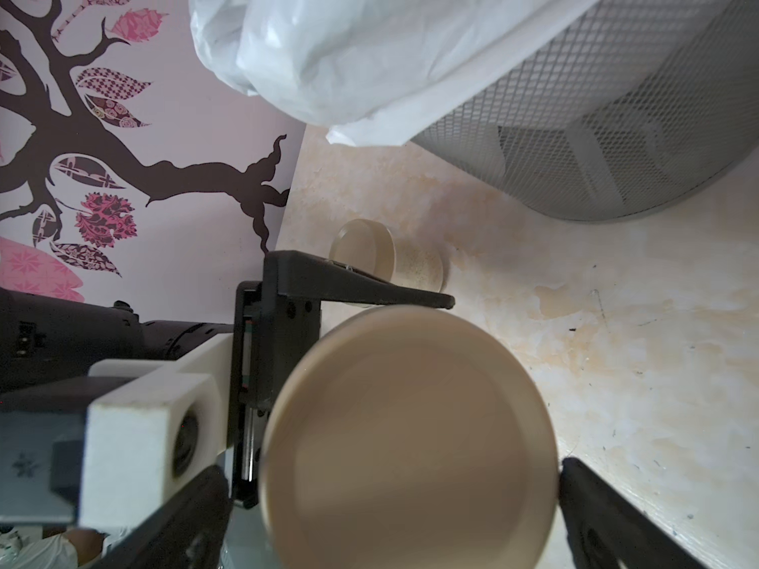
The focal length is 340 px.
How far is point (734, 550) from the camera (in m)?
0.216
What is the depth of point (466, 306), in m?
0.373
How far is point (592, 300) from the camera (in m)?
0.287
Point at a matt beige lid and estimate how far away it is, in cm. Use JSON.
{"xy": [410, 467], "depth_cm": 8.8}
